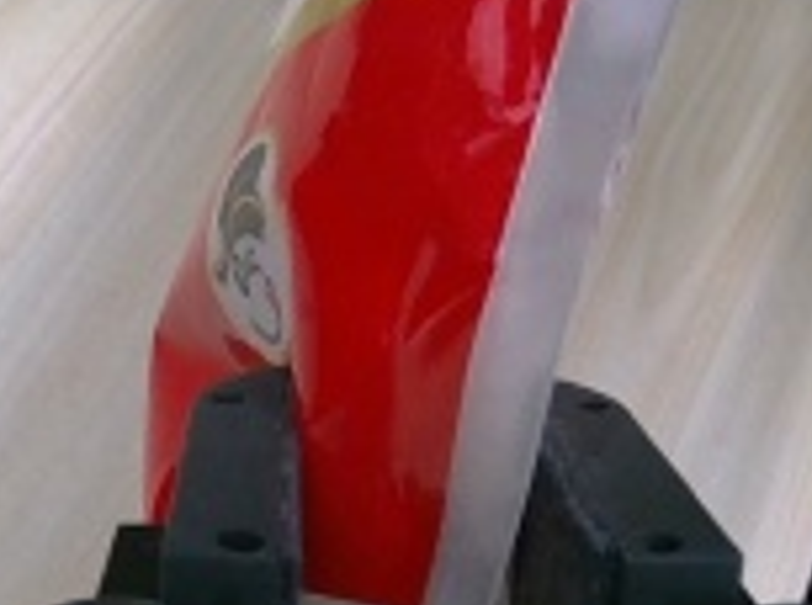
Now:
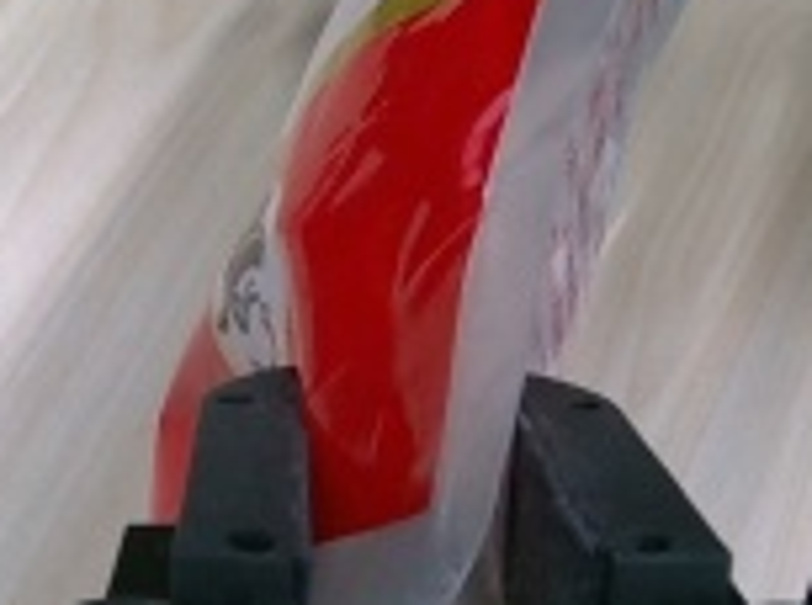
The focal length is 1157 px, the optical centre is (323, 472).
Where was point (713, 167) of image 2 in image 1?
[732, 62]
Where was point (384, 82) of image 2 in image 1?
moved
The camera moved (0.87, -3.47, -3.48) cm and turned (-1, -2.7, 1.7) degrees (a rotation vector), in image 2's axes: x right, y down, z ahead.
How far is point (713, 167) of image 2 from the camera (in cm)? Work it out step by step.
Same point in image 1: (732, 62)
Lens distortion: small
With the camera's turn undone = (732, 62) rotated by (1, 2.7, -1.7) degrees = (784, 18)
Shift in y = 18 - 167 = -149 px
Pixels from centre = 18 - 472 = -454 px
Depth = (focal length * move down - pixels from centre * move ahead) / shift = (1157 * (-3.47) - (-454) * (-3.48)) / (-149) = (-4014.79 - 1579.92) / (-149) = -5594.71 / (-149) = 37.5 cm
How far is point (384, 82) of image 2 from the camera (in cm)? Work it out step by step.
Same point in image 1: it moved, so can't triangulate
Estimated depth: about 11.2 cm
